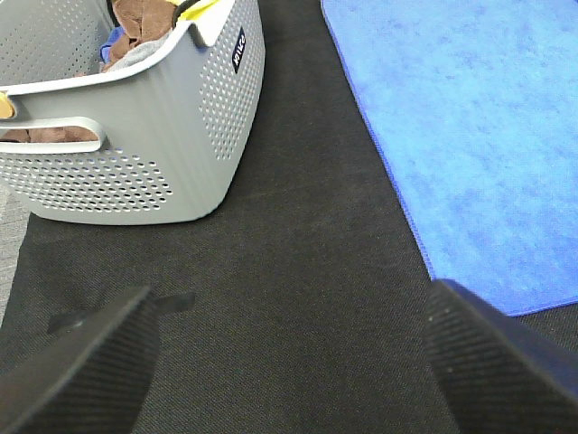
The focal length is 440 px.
(1) Compared with the jaws, is the white bin seen at (169, 117) on the left or the right?
Solution: Left
(2) Along the approach direction, how far must the gripper still advance to reach the white bin seen at (169, 117)? A rough figure will do. Spell it out.
Solution: Twenty-five centimetres
